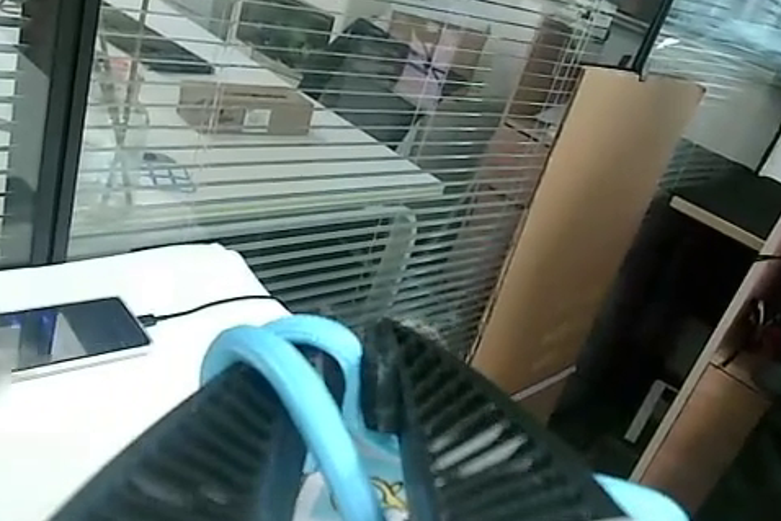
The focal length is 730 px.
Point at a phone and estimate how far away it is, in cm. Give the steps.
Location: (56, 338)
Opposite edges: (2, 347), (141, 326)
Span in the image = √((141 - 2)² + (347 - 326)²) = 141 px
Physical span ≈ 11.3 cm
Distance = focal length × physical span / span in the image = 730 × 11.3 / 141 = 58.5 cm
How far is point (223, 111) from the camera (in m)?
0.86
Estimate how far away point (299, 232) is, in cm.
103.0
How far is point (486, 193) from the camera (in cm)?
124.8
